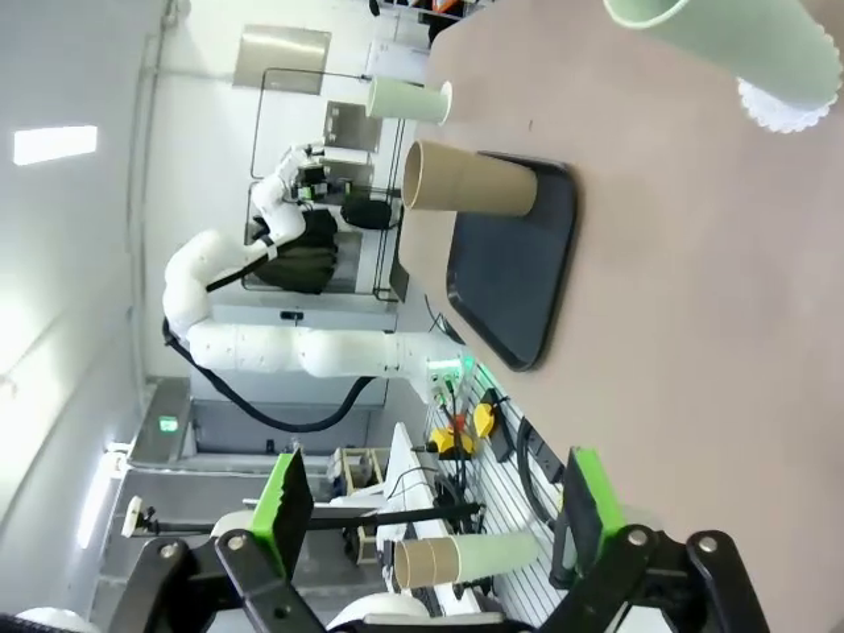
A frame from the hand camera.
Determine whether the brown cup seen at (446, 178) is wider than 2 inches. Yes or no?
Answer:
yes
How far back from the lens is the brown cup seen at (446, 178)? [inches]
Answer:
21.0 inches
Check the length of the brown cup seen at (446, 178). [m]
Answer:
0.171 meters
